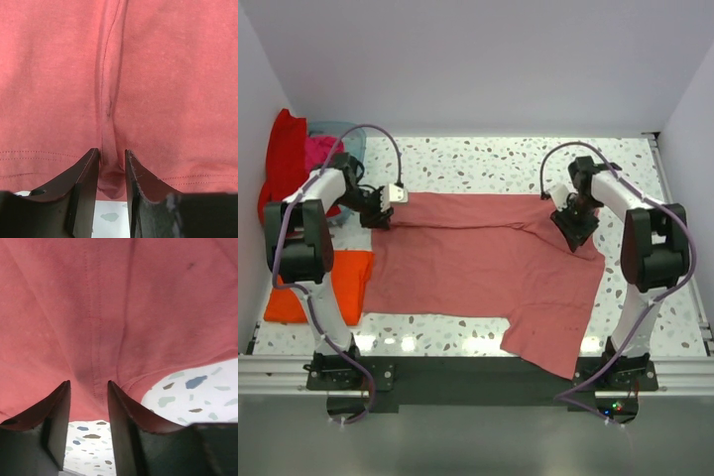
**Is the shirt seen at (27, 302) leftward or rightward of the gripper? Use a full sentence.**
Measured against the claw, the shirt seen at (27, 302) lies left.

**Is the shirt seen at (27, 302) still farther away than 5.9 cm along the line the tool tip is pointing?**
No.

